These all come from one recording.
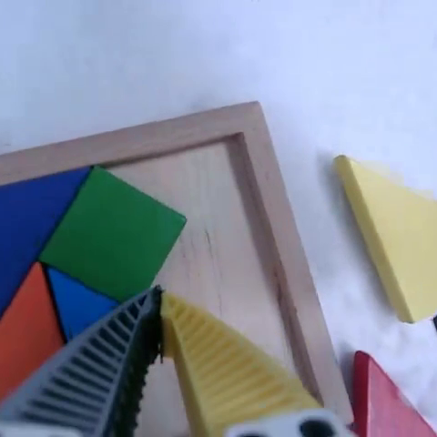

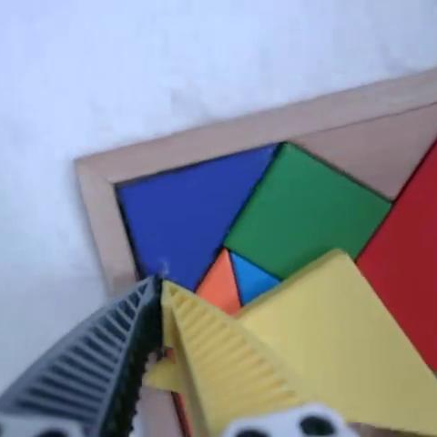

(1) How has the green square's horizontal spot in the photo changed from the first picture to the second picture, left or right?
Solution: right
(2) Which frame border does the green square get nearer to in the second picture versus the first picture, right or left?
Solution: right
